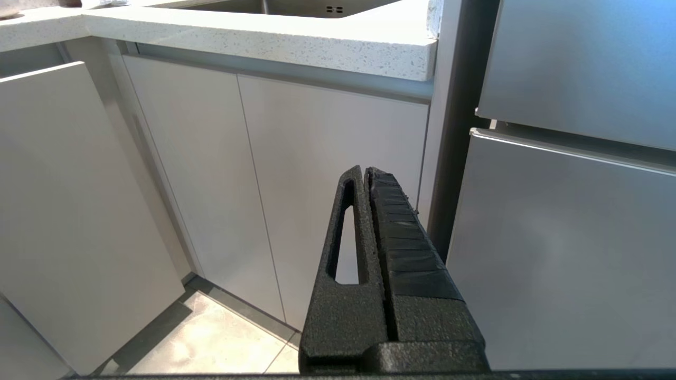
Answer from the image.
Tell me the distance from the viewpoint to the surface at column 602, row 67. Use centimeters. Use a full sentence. The estimated depth of the surface at column 602, row 67 from the camera is 25.5 cm.
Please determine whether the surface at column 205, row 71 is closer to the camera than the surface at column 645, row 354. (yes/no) no
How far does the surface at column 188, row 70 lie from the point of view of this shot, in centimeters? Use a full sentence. From where the picture was taken, the surface at column 188, row 70 is about 57.9 cm away.
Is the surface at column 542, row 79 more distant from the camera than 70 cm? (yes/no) no
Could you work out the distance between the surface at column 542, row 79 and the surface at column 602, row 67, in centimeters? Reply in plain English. Straight-line distance, the surface at column 542, row 79 to the surface at column 602, row 67: 4.1 cm.
